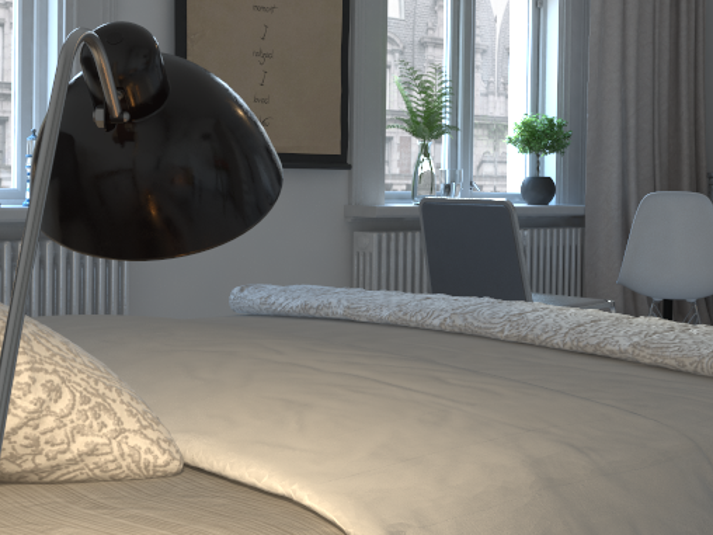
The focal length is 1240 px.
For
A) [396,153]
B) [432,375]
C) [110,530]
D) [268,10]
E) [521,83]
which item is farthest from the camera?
[521,83]

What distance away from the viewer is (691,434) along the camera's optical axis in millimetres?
1574

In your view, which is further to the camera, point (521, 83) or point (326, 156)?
point (521, 83)

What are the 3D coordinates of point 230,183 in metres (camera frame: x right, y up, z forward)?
(-0.07, 0.05, 0.75)

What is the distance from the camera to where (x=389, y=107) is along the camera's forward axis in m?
5.07

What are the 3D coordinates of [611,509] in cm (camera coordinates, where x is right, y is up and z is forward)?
(28, -27, 136)

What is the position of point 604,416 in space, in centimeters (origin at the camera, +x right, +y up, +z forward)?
(31, -19, 157)

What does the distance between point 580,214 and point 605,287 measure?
0.36m

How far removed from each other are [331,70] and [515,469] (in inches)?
136

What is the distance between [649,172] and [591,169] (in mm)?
344

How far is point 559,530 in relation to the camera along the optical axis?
1283 mm

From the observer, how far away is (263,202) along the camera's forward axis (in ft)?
2.54

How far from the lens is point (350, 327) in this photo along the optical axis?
2436mm

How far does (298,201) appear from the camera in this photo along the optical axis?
464 cm

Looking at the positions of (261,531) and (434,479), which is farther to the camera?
(434,479)

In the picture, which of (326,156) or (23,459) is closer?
(23,459)

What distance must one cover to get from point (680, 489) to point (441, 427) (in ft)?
0.97

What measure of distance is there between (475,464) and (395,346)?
848mm

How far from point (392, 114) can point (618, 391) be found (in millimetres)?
3378

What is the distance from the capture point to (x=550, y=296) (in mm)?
4232

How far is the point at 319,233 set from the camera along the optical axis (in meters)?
4.72

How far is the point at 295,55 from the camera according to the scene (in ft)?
14.9

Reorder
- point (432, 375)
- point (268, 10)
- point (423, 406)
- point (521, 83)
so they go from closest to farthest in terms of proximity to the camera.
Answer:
point (423, 406) < point (432, 375) < point (268, 10) < point (521, 83)
